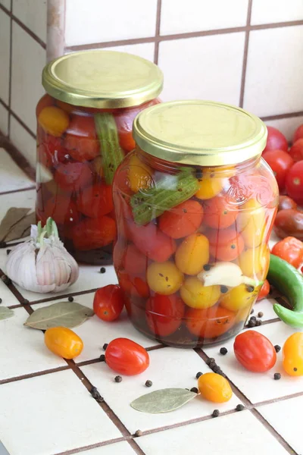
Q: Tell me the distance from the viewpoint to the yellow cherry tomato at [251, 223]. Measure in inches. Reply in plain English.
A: In camera coordinates, the yellow cherry tomato at [251, 223] has a depth of 30.6 in.
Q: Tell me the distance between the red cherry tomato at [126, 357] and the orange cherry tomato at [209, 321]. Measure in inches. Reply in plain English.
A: The Euclidean distance from the red cherry tomato at [126, 357] to the orange cherry tomato at [209, 321] measures 2.5 in.
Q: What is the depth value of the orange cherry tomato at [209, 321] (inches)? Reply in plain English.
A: Measured from the camera, the orange cherry tomato at [209, 321] is 31.4 in away.
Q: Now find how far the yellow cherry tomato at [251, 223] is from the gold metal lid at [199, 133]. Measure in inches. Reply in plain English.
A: The real-world distance between the gold metal lid at [199, 133] and the yellow cherry tomato at [251, 223] is approximately 2.6 in.
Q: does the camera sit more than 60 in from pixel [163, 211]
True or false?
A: false
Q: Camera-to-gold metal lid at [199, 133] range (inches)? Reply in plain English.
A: Seen from the camera, the gold metal lid at [199, 133] lies at a depth of 30.3 in.
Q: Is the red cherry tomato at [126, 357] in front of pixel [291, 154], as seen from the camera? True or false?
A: true
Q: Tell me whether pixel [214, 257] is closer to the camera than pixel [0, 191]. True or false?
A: true
